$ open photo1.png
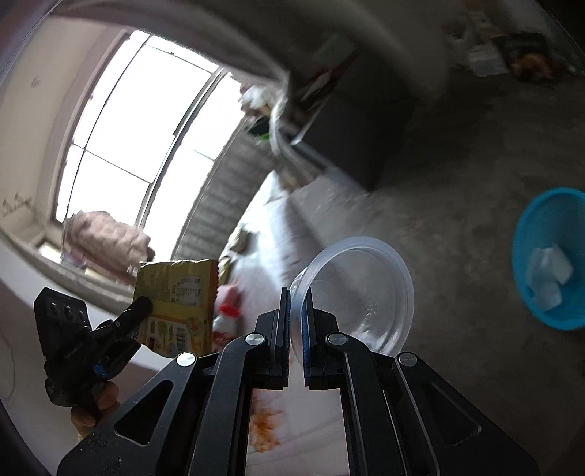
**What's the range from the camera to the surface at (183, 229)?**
Approximately 225.2 cm

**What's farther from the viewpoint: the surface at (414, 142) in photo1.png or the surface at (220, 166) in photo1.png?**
The surface at (220, 166) in photo1.png

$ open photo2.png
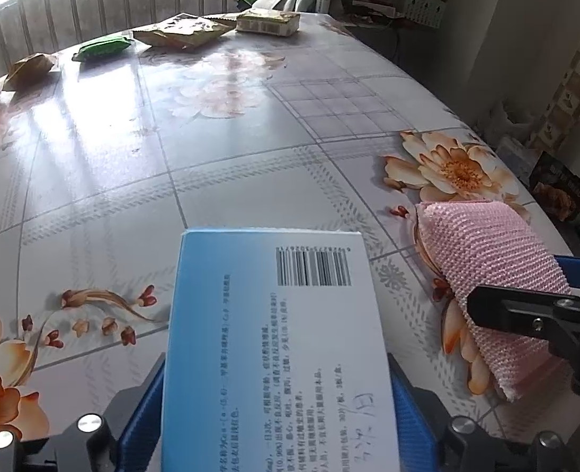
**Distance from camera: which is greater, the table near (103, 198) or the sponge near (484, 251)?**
The table

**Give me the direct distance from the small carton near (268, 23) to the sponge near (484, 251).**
Approximately 38.6 cm

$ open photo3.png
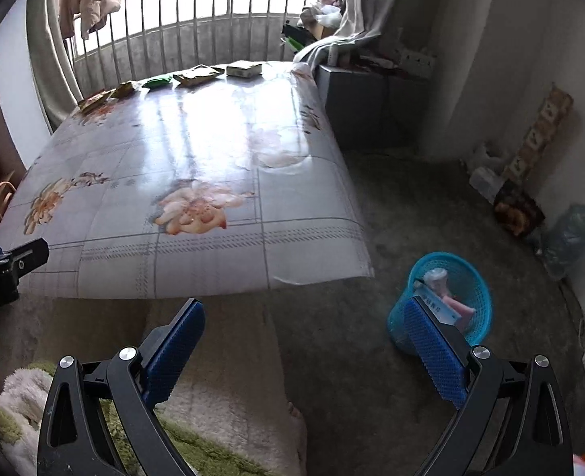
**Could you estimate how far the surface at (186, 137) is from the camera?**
Approximately 32.4 cm

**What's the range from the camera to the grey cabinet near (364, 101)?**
Approximately 91.1 cm

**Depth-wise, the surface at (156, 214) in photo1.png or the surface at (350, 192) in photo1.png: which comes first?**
The surface at (350, 192) in photo1.png

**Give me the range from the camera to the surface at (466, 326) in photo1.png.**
Approximately 43.4 cm

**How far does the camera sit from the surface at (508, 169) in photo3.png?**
Approximately 96.7 cm

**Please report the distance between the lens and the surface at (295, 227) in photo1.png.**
Approximately 38.8 cm

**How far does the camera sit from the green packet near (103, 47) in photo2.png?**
Approximately 30.1 cm

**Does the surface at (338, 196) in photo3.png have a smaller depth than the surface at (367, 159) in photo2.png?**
No

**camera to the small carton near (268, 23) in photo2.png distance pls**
Approximately 36.6 cm

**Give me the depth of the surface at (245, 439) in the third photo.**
Approximately 18.8 cm

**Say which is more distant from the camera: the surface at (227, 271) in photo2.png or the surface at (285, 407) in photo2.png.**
The surface at (227, 271) in photo2.png

